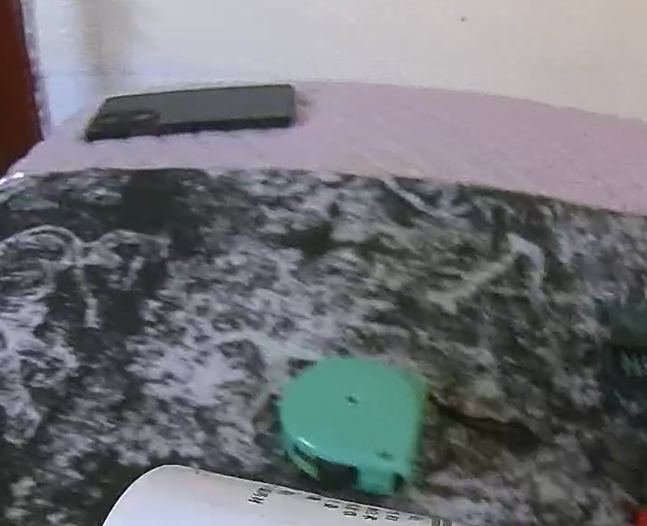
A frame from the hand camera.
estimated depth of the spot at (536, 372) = 269 millimetres.
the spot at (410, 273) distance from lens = 326 millimetres.
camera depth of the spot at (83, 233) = 360 millimetres.
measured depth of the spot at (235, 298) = 309 millimetres.
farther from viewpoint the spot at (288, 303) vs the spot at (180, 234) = The spot at (180, 234).
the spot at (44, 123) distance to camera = 756 millimetres.
